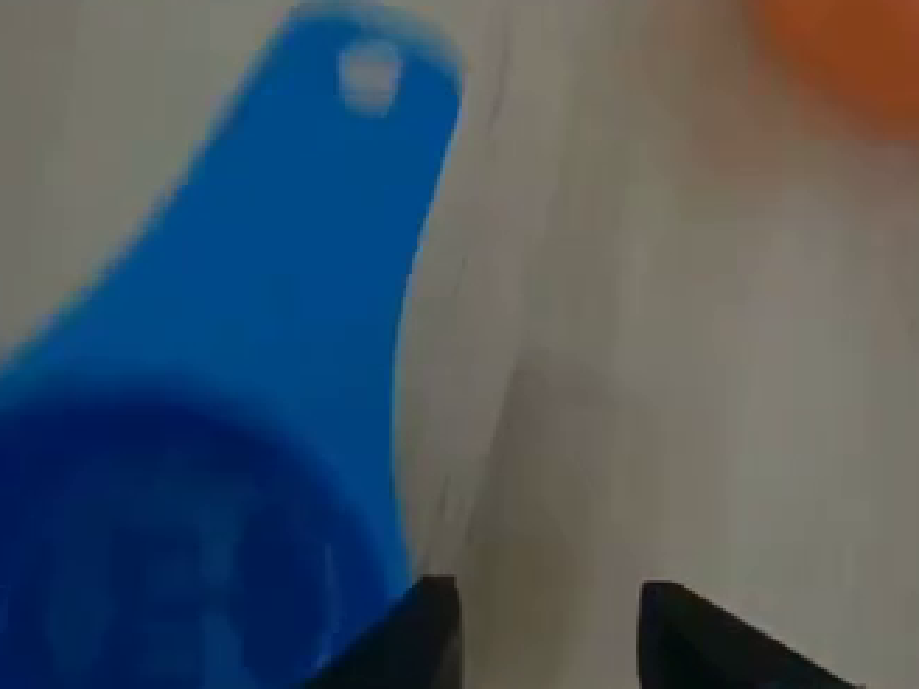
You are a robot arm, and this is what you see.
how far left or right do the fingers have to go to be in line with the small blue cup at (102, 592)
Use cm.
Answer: 7.4 centimetres to the left
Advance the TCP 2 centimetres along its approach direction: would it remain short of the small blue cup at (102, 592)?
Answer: Yes
